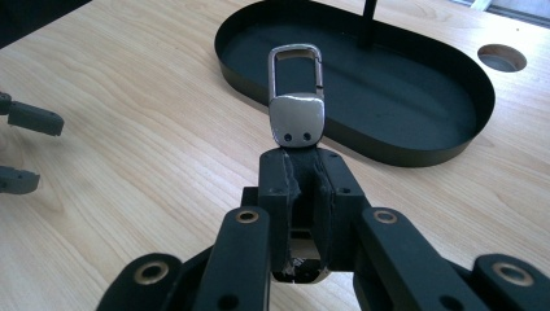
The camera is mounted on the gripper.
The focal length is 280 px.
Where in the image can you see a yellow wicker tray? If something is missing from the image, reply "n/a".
n/a
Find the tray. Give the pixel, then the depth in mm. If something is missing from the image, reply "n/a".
[415, 152], 232 mm
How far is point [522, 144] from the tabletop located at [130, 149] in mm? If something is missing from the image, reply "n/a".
373 mm.
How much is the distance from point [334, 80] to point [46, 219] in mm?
308 mm.
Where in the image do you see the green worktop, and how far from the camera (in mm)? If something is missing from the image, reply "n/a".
n/a
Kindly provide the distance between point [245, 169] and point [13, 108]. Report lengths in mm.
209 mm.
